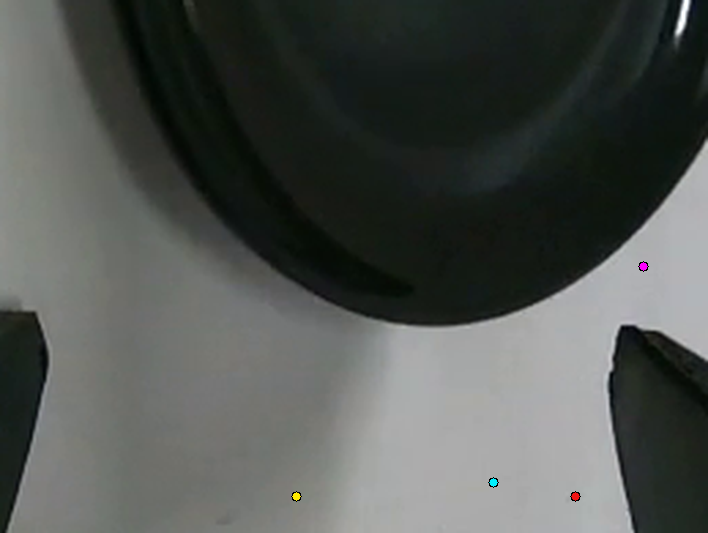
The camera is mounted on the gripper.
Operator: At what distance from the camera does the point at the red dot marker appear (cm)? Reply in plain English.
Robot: 26.2 cm, roughly.
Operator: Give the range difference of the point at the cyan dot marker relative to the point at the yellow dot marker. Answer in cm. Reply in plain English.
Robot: It's 4.0 cm farther away.
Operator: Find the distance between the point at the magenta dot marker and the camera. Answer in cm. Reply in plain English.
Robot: 25.5 cm, roughly.
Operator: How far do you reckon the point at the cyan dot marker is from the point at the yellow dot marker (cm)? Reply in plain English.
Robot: 5.8 cm or so.
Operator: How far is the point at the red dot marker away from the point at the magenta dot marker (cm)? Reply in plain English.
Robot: It's about 5.8 cm.
